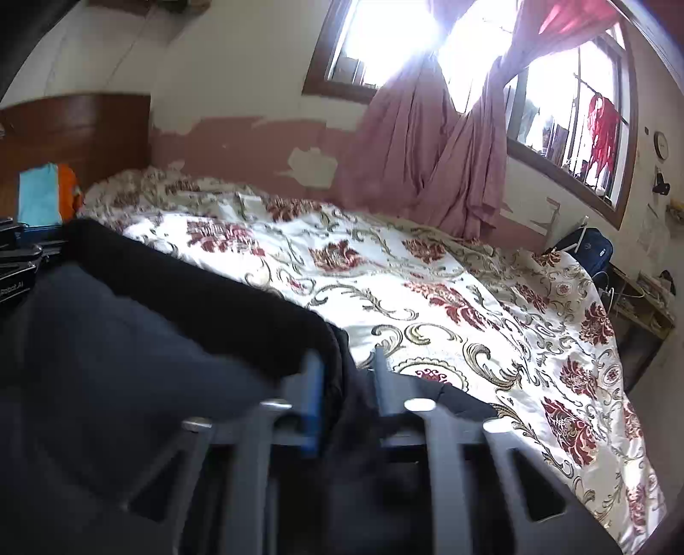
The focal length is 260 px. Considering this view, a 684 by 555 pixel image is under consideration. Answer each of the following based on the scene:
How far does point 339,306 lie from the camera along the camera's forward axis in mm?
373

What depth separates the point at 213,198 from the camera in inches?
29.79

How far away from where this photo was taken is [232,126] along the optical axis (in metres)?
0.940

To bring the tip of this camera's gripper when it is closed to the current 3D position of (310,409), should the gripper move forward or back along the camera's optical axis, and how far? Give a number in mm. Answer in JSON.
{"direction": "back", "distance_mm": 51}

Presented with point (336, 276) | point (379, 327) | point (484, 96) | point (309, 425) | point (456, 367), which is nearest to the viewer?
point (309, 425)

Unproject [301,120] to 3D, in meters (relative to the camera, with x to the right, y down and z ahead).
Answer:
(-0.176, -0.694, 0.912)

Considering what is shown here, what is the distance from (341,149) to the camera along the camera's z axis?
0.951 meters

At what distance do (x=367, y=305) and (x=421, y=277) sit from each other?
278mm

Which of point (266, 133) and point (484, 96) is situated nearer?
point (484, 96)

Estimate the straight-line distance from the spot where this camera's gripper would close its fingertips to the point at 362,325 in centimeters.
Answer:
20.1

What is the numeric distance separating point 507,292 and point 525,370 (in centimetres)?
43.1

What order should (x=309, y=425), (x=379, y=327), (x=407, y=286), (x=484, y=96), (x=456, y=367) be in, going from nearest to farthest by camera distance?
(x=309, y=425)
(x=456, y=367)
(x=379, y=327)
(x=407, y=286)
(x=484, y=96)

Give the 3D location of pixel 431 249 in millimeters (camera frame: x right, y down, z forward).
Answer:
(264, -120, 768)

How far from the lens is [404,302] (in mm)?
362

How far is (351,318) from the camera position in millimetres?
345

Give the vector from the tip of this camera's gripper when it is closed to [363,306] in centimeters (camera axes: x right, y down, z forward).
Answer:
(2.5, -1.3, 23.4)

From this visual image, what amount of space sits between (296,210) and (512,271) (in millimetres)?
785

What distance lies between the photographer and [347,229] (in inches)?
28.39

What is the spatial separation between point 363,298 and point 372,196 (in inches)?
27.68

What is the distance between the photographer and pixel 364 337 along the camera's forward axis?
1.024 ft

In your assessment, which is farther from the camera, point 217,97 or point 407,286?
point 217,97

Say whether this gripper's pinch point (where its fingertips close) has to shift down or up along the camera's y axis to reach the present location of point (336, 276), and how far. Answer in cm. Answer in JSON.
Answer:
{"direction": "up", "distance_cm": 5.8}

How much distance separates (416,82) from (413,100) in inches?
3.51

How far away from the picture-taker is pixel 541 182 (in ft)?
2.787

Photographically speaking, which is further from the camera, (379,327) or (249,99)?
(249,99)

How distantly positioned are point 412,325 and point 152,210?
2.948ft

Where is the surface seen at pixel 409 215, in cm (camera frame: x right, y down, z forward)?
(25.2, -28.5, 97.8)
